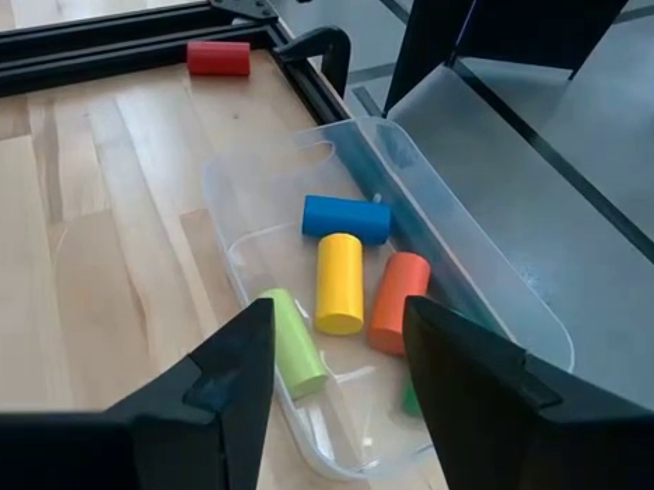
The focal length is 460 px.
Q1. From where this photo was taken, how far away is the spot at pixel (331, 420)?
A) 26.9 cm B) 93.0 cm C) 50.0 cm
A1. A)

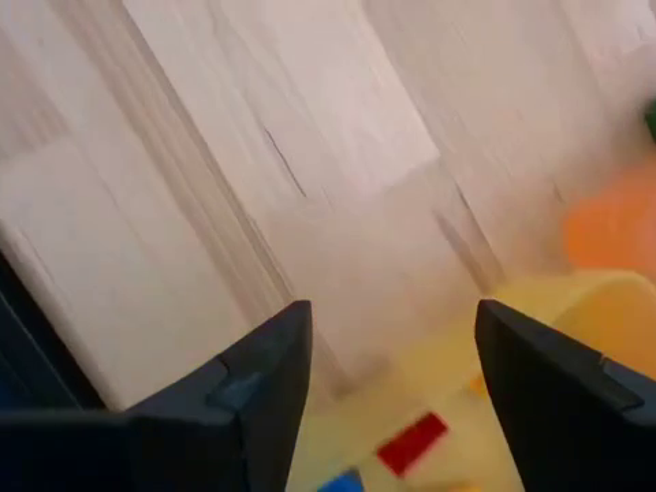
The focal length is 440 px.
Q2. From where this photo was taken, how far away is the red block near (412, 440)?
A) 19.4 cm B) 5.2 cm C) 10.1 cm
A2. A)

